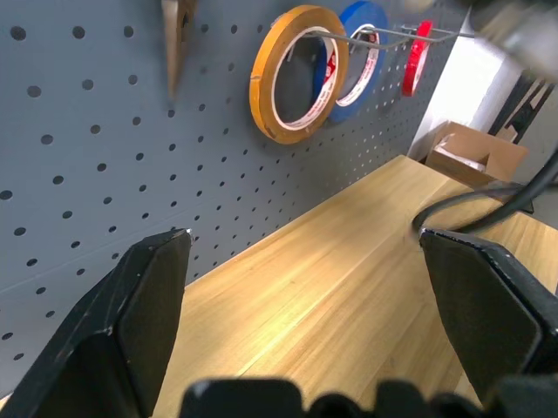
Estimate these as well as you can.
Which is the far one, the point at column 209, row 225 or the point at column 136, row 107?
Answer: Looks like the point at column 209, row 225.
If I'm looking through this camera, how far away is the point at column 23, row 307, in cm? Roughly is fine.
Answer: Depth: 21 cm.
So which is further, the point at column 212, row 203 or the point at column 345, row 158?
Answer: It would be the point at column 345, row 158.
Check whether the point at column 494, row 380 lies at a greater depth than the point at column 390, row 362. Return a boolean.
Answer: False
